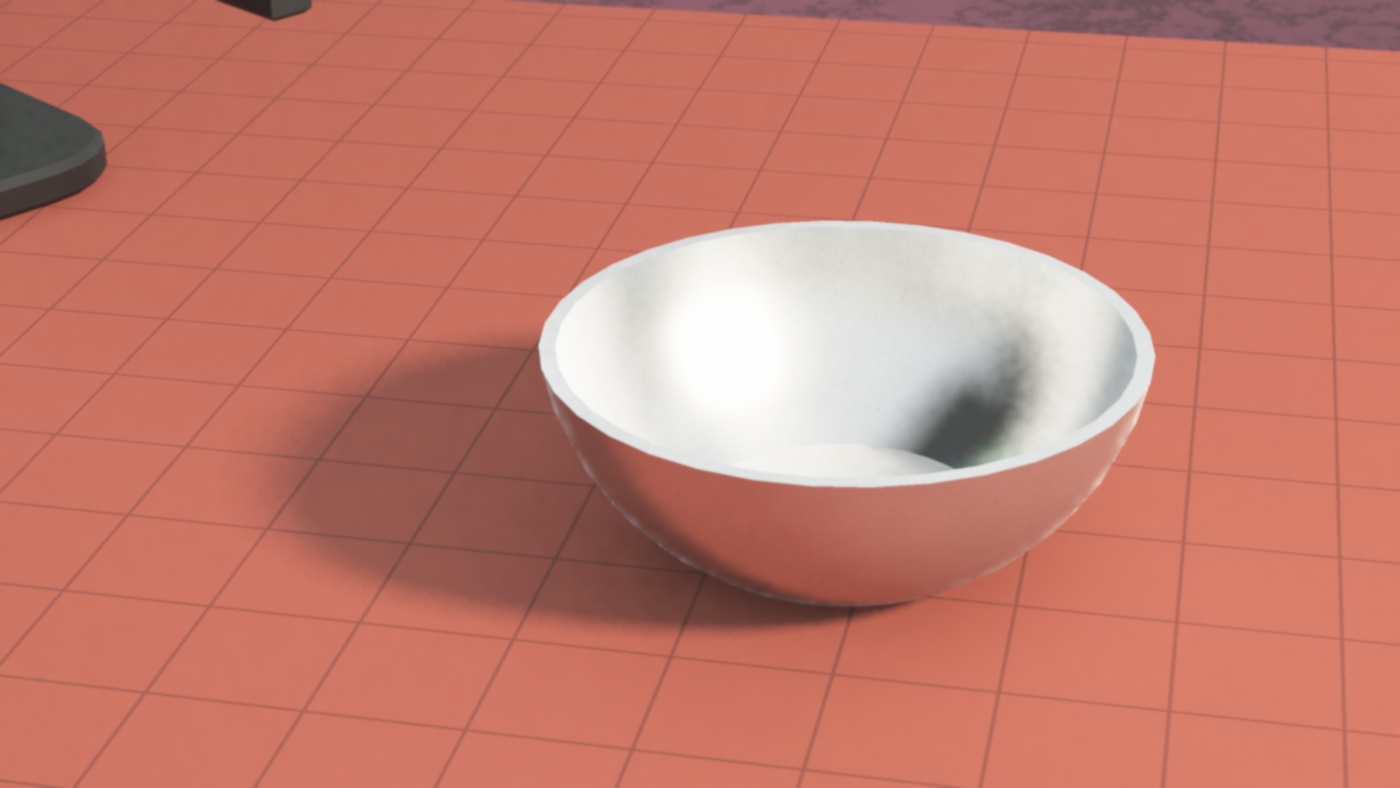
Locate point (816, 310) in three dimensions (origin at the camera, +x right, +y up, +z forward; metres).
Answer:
(0.023, 0.016, 0.485)

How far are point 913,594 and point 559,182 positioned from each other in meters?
0.23

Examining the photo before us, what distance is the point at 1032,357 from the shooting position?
0.47 m

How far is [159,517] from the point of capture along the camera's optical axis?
46.5cm

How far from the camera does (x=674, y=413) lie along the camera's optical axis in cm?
47.0

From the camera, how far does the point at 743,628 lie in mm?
428

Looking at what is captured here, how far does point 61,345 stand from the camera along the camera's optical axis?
53.3cm

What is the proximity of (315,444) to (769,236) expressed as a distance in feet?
0.33

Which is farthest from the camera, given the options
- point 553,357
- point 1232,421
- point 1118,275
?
point 1118,275

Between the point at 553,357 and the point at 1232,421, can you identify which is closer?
the point at 553,357

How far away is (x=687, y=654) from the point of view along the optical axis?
420 millimetres

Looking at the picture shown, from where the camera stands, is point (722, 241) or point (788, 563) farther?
point (722, 241)

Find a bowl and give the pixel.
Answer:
(845, 399)

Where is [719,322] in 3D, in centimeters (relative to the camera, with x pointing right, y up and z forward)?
(0.4, 1.4, 48.0)

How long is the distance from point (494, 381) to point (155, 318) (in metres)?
0.08

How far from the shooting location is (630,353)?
46.7 cm

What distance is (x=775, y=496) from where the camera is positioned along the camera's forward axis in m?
0.39

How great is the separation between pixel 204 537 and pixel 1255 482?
0.20 metres
